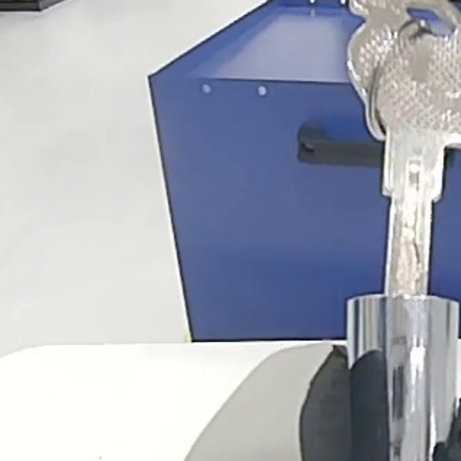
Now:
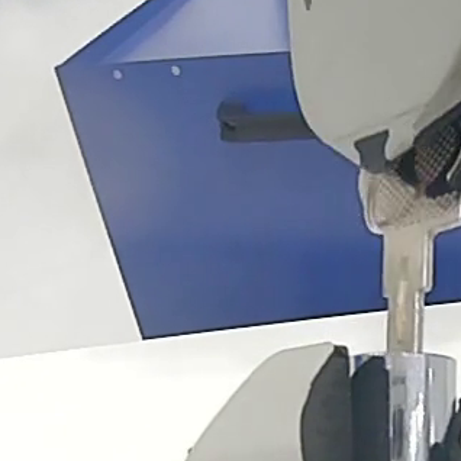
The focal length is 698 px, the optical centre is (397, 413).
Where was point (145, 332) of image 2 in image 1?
[195, 335]
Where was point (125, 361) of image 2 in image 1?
[173, 361]
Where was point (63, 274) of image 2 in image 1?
[101, 276]
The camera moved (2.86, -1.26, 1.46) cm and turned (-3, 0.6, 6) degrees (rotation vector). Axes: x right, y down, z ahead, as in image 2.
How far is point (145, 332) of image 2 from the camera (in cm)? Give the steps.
Same point in image 1: (195, 335)
Lens distortion: small
Without the rotation = (195, 335) rotated by (3, -0.6, -6) degrees = (177, 320)
Disparity in x = 177 − 145 = 32 px
Pixels from centre = 177 − 397 = -220 px
Depth = (focal length × move right − pixels from centre × move ahead) ÷ disparity = (698 × 2.86 − (-220) × 1.46) ÷ 32 = (1996.28 − (-321.2)) ÷ 32 = 2317.48 ÷ 32 = 72.4 cm
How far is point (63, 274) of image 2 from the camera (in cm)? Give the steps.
Same point in image 1: (101, 276)
Lens distortion: too large to triangulate
Estimated depth ≈ 195.1 cm
